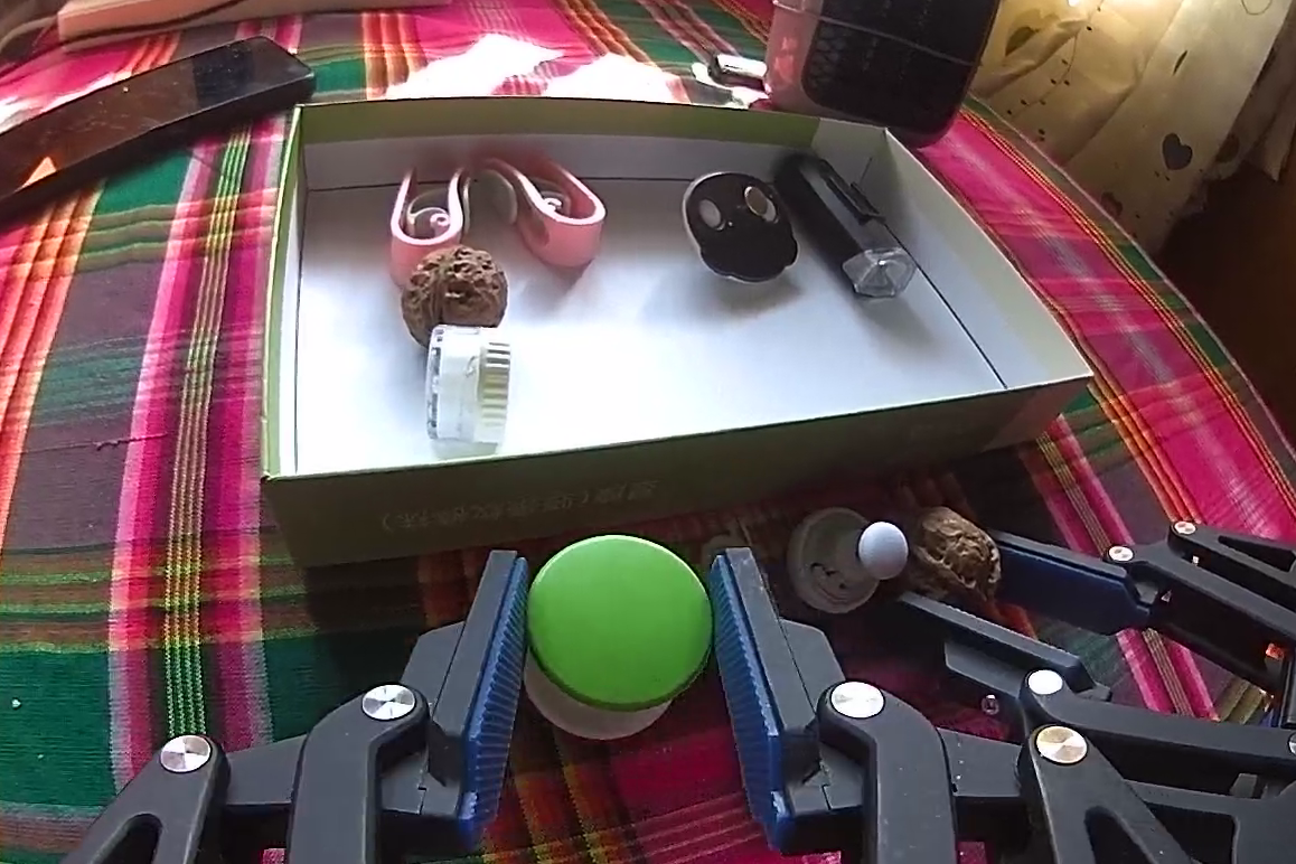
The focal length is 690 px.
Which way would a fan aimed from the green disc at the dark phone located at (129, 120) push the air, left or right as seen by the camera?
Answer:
Left
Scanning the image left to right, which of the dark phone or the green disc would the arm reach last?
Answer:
The green disc
